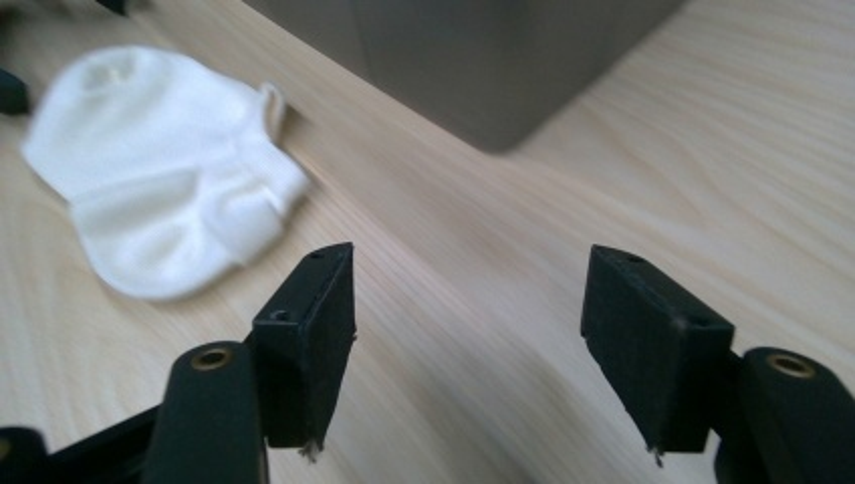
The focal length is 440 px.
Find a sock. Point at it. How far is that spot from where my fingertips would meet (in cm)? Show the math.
Where the fingertips would meet: at (461, 267), depth ≈ 11.2 cm
Sock: at (160, 182), depth ≈ 16.8 cm
Ahead = object depth - fingertip depth = 16.8 - 11.2 = 5.6 cm
Right of the fingertips ≈ -11.1 cm
Down from the fingertips ≈ -2.9 cm
Straight-line distance = √(ahead² + right² + down²) = √(5.6² + (-11.1)² + (-2.9)²) = 12.8 cm
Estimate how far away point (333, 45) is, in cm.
19.2
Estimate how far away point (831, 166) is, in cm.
15.5
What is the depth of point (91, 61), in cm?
18.6
